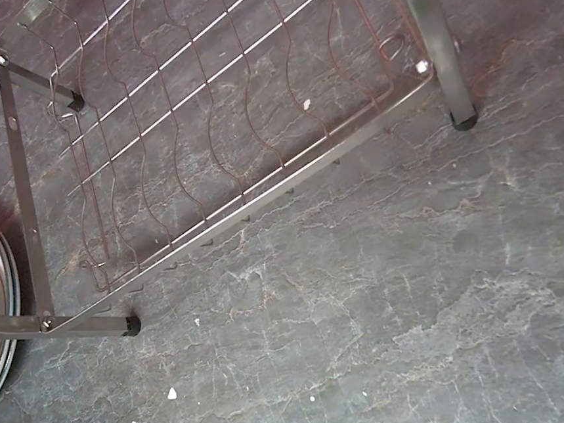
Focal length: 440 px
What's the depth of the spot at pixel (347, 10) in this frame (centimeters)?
34.1 centimeters.

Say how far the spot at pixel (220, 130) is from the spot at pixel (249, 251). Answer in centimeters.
10.1 centimeters.

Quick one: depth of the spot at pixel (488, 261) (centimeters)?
26.1 centimeters.

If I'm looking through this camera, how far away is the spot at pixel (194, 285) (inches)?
14.4 inches.

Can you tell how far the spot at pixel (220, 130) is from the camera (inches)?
15.0 inches.

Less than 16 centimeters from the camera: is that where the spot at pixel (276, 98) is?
No.

